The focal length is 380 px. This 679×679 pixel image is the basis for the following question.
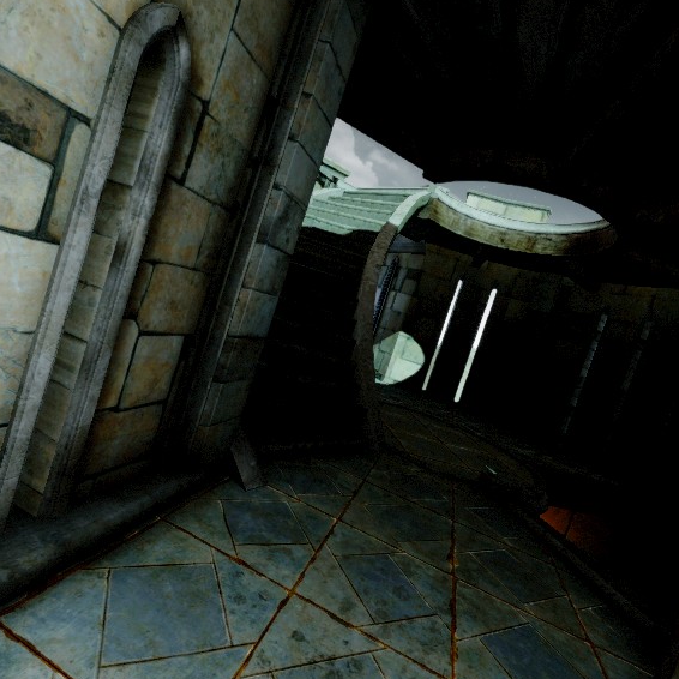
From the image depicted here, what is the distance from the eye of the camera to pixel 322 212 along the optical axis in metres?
7.74

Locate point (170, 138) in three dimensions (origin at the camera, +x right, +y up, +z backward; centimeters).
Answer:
(-84, 101, -190)

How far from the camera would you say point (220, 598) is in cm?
205

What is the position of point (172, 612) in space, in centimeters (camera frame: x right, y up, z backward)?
(-80, -130, -188)

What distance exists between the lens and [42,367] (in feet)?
5.58

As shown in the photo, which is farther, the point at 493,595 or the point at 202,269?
the point at 493,595

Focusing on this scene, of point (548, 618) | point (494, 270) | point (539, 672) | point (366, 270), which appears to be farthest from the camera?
point (494, 270)

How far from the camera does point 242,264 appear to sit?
276 cm

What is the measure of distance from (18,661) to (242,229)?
7.82 ft

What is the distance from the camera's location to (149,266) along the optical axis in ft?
6.93

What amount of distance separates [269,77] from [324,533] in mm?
3217

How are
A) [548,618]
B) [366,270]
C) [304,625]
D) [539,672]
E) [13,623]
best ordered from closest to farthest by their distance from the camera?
1. [13,623]
2. [304,625]
3. [539,672]
4. [548,618]
5. [366,270]

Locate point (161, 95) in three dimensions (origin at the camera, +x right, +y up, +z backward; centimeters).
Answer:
(-85, 118, -183)

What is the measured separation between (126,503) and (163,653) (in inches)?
35.1

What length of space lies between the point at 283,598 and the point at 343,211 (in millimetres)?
7060

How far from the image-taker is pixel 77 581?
1885 millimetres

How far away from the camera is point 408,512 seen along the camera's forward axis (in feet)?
12.0

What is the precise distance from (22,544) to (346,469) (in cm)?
285

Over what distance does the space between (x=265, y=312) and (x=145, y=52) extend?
1.76m

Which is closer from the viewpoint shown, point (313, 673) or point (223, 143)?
point (313, 673)

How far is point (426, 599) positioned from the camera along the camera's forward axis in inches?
100

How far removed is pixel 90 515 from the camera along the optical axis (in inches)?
83.8
